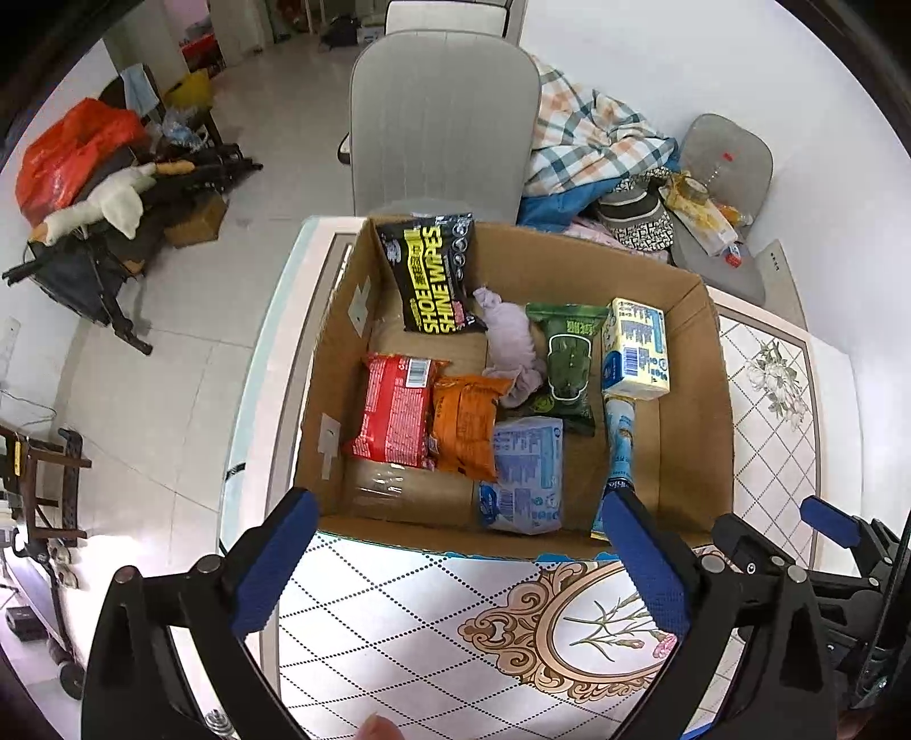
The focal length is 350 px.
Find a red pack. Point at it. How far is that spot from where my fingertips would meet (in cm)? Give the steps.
Where the fingertips would meet: at (458, 478), depth ≈ 13.1 cm
Red pack: at (393, 410), depth ≈ 28.3 cm
Ahead = object depth - fingertip depth = 28.3 - 13.1 = 15.2 cm
Right of the fingertips ≈ -5.3 cm
Down from the fingertips ≈ -1.5 cm
Distance = √(ahead² + right² + down²) = √(15.2² + (-5.3)² + (-1.5)²) = 16.2 cm
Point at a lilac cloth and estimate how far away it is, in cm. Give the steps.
Pixel: (513, 342)
Opposite edges: (504, 302), (518, 405)
Size in the image = √((518 - 504)² + (405 - 302)²) = 104 px
Actual size ≈ 9.9 cm
Distance from the camera = focal length × actual size / size in the image = 350 × 9.9 / 104 = 33.3 cm
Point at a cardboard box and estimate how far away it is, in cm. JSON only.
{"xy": [692, 399], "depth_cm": 28.6}
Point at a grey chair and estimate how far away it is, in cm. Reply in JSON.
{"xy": [444, 120], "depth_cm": 55.5}
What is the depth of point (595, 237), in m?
0.868
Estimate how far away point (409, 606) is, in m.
0.280
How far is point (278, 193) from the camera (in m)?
1.291
